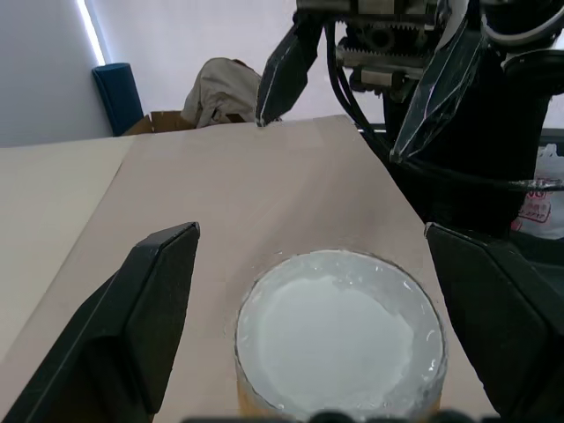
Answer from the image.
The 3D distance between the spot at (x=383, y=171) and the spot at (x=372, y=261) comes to thirty-nine centimetres.
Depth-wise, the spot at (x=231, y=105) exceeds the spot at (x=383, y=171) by sixty-seven centimetres.
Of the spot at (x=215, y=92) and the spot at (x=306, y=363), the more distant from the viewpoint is the spot at (x=215, y=92).
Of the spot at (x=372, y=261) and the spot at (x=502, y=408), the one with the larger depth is the spot at (x=372, y=261).
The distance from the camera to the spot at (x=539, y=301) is six centimetres.
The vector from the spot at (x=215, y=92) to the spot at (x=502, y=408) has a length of one hundred eighteen centimetres.
